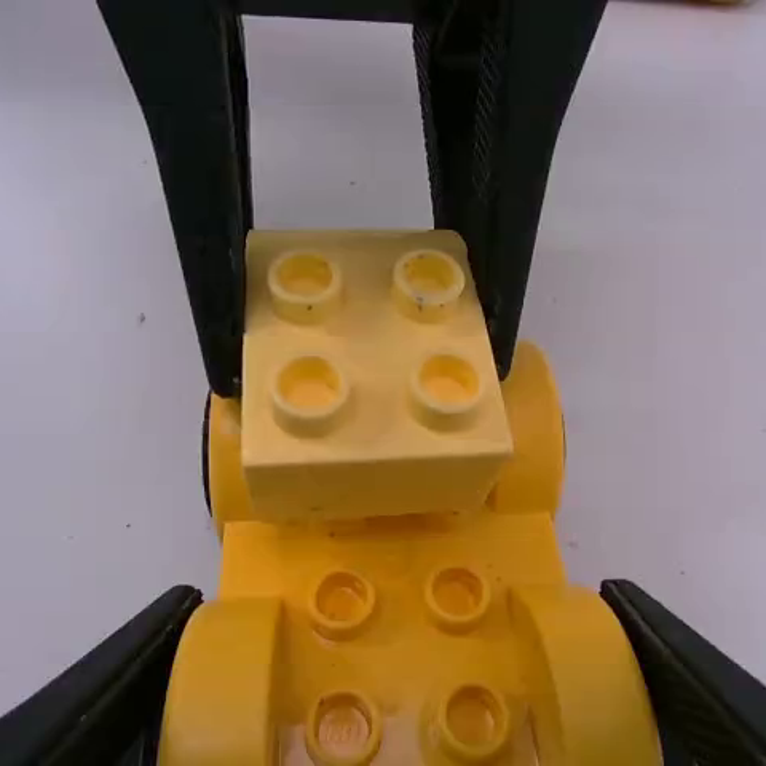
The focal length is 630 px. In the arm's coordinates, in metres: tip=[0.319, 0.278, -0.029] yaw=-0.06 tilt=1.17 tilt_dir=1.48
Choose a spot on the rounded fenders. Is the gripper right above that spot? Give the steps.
Rounded fenders: at (222, 688)
Where the gripper would land: (408, 619)
Offset right in the image ≈ -0.022 m
Offset up in the image ≈ -0.015 m
Image right, in the arm's axes = (cos(yaw), sin(yaw)) = (cos(-0.06), sin(-0.06)) = (0.998, -0.060)
Image up, in the arm's axes = (-sin(yaw), cos(yaw)) = (0.060, 0.998)
Move = offset right · image right + offset up · image up = -0.022 · (0.998, -0.060) + (-0.015) · (0.060, 0.998) = (-0.023, -0.014) m
Goal = tip + move = (0.319, 0.278) + (-0.023, -0.014) = (0.296, 0.264) m
Length of the move = √((-0.023)² + (-0.014)²) = 0.027 m
Lined up (within 0.02 m)? 0.027 ≥ 0.02, so no
